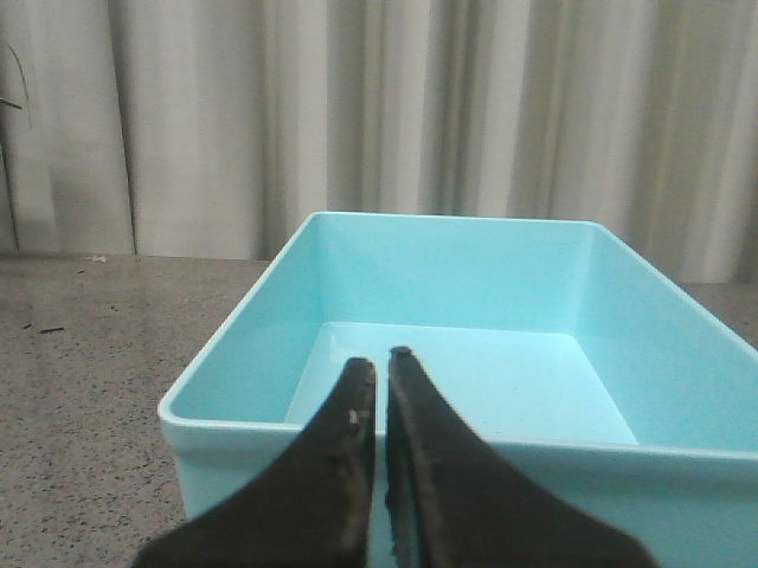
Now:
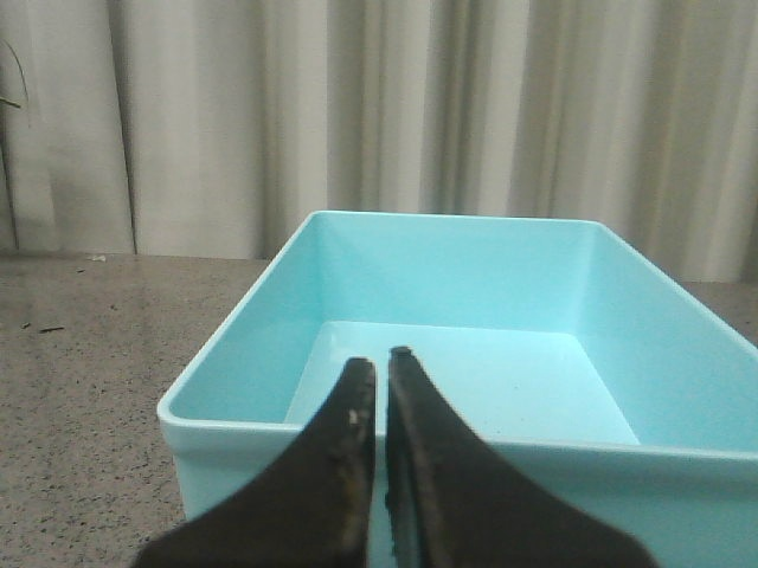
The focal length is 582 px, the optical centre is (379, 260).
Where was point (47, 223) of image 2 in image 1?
[48, 223]
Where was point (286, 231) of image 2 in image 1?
[286, 232]
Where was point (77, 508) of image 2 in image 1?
[78, 508]
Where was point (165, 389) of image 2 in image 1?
[165, 390]
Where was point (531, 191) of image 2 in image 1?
[530, 192]
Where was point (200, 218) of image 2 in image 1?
[200, 219]
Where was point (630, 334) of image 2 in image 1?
[629, 335]
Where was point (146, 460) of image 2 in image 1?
[146, 461]
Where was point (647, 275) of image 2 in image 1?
[646, 276]
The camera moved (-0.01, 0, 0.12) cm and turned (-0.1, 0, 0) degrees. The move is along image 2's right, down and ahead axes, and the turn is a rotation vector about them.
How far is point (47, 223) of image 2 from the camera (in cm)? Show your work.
In image 1: (48, 223)
Lens distortion: small
Corrected for the turn = (48, 223) rotated by (0.1, 0, 0) degrees = (48, 222)
Shift in x = 48 - 47 = 1 px, too small to triangulate
Estimated depth: about 66.3 cm
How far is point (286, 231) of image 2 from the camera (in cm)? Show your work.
In image 1: (286, 232)
Lens distortion: small
Corrected for the turn = (286, 232) rotated by (0.1, 0, 0) degrees = (286, 231)
Shift in x = 286 - 286 = 0 px, too small to triangulate
Estimated depth: about 68.7 cm
